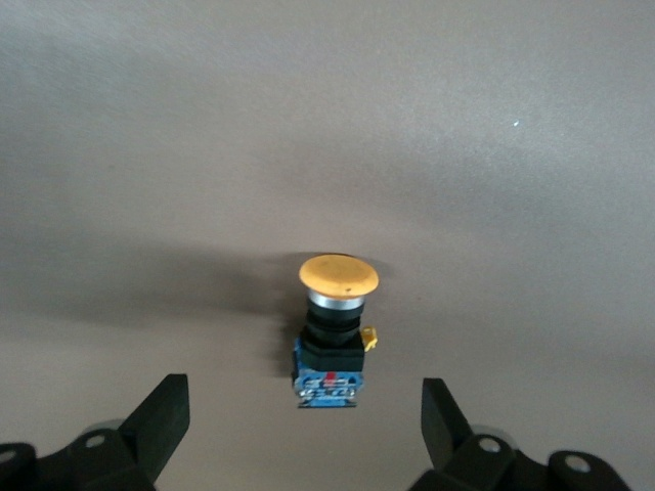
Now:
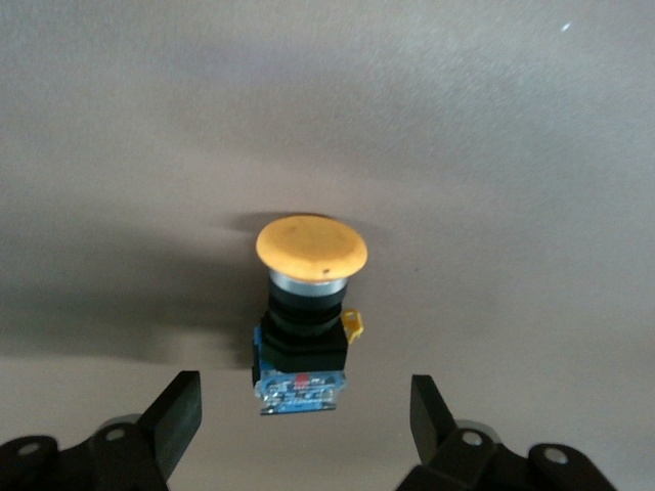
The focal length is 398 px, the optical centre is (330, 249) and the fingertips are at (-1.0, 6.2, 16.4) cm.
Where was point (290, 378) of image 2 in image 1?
[321, 376]
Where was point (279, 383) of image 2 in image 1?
[313, 380]
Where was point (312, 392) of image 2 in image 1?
[338, 389]
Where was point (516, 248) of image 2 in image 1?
[499, 282]
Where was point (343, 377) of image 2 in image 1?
[362, 378]
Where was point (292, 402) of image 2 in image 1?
[322, 398]
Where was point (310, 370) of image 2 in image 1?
[337, 370]
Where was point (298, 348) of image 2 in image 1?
[327, 351]
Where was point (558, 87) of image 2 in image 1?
[516, 163]
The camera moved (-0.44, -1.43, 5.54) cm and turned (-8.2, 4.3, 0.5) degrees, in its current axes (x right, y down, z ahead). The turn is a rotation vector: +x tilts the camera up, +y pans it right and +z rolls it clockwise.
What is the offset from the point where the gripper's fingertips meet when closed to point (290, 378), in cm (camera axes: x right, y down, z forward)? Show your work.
In image 1: (321, 376)
Lens distortion: small
Corrected for the turn = (321, 376) rotated by (8.2, -4.3, -0.5) degrees = (293, 316)
Shift in y = 316 − 378 = -62 px
Pixels from centre = 316 − 249 = 67 px
Depth = (focal length × move down − pixels from centre × move ahead) / shift = (398 × (-1.43) − 67 × 5.54) / (-62) = (-569.14 − 371.18) / (-62) = -940.32 / (-62) = 15.2 cm
Right of the camera = (x − centre x) × depth / focal length = (290 − 330) × 15.2 / 398 = -1.5 cm
Down from the camera = (y − centre y) × depth / focal length = (378 − 249) × 15.2 / 398 = 4.9 cm
From the fingertips = (right, down, depth) − fingertips = (-1.5, 4.9, 15.2) − (-1.0, 6.2, 16.4) = (-0.5, -1.3, -1.2) cm
Between the fingers? maybe
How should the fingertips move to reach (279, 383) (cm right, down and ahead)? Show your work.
In image 1: (313, 380)
Lens distortion: small
Corrected for the turn = (313, 380) rotated by (8.2, -4.3, -0.5) degrees = (285, 320)
Shift in y = 320 − 383 = -63 px
Pixels from centre = 320 − 249 = 71 px
Depth = (focal length × move down − pixels from centre × move ahead) / shift = (398 × (-1.43) − 71 × 5.54) / (-63) = (-569.14 − 393.34) / (-63) = -962.48 / (-63) = 15.3 cm
Right of the camera = (x − centre x) × depth / focal length = (279 − 330) × 15.3 / 398 = -2.0 cm
Down from the camera = (y − centre y) × depth / focal length = (383 − 249) × 15.3 / 398 = 5.2 cm
From the fingertips = (right, down, depth) − fingertips = (-2.0, 5.2, 15.3) − (-1.0, 6.2, 16.4) = (-1.0, -1.0, -1.1) cm
Between the fingers? maybe
